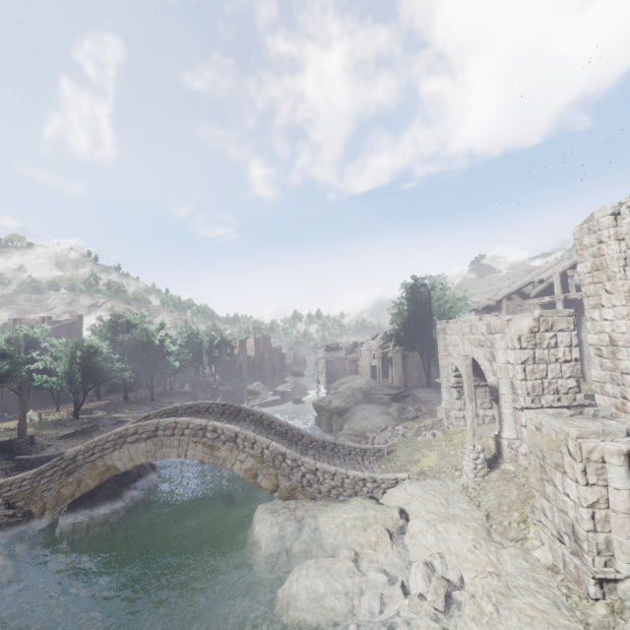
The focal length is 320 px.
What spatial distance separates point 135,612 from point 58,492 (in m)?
6.63

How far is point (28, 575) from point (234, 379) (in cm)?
6871

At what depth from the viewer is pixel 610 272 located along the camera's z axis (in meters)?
8.63

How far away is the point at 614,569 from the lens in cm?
691

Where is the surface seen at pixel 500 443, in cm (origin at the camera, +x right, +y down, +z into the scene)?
(787, 545, 1337)

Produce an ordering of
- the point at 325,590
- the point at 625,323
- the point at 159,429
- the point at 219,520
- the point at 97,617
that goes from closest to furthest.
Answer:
the point at 625,323, the point at 325,590, the point at 97,617, the point at 159,429, the point at 219,520

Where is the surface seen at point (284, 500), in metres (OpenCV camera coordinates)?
(-1.29, 7.95, 13.50)

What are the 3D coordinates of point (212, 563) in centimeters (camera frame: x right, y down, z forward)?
(-383, 926, 1173)

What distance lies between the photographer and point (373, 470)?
15969mm

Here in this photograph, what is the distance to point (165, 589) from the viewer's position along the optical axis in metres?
10.7

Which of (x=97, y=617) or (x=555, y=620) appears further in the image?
(x=97, y=617)

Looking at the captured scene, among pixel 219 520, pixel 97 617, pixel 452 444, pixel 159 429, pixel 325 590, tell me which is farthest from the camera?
pixel 452 444

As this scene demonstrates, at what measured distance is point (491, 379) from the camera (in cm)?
1440

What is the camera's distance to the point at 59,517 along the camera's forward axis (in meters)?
13.4

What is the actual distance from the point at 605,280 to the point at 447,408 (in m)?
11.8

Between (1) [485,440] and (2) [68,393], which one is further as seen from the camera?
(2) [68,393]

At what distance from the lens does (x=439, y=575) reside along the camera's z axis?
333 inches

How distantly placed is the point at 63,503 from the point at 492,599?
52.7ft

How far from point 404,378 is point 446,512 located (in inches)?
1272

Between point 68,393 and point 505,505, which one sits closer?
point 505,505

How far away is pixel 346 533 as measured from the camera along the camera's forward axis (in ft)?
36.3

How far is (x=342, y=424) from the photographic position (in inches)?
1142

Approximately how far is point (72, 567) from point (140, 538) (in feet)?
7.91
